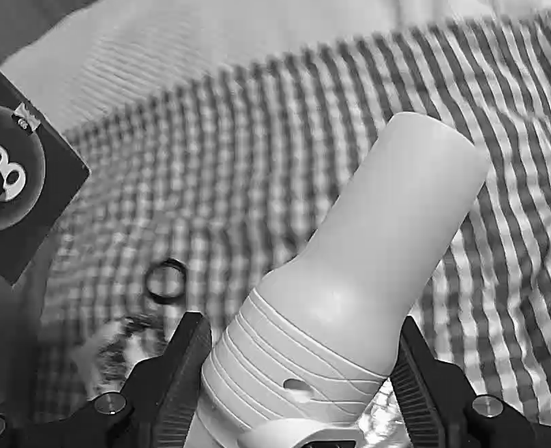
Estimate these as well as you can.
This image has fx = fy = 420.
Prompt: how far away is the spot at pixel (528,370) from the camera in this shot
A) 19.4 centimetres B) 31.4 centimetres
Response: A)

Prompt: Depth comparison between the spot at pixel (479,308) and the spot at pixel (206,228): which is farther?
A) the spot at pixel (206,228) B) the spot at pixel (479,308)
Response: A)

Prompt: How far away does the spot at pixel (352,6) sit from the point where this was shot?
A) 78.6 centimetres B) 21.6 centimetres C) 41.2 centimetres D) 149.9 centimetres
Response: C)

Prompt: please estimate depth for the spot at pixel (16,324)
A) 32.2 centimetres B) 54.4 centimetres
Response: A)

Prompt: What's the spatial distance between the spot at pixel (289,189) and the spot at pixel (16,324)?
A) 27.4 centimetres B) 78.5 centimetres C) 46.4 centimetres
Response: A)

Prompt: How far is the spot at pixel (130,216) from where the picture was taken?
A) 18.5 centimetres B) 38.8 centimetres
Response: B)

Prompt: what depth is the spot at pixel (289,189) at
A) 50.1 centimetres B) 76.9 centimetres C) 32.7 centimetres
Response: C)

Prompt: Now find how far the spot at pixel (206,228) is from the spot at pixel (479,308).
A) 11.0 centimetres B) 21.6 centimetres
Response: B)

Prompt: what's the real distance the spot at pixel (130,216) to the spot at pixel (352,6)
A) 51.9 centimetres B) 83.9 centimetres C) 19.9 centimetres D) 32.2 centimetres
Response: D)

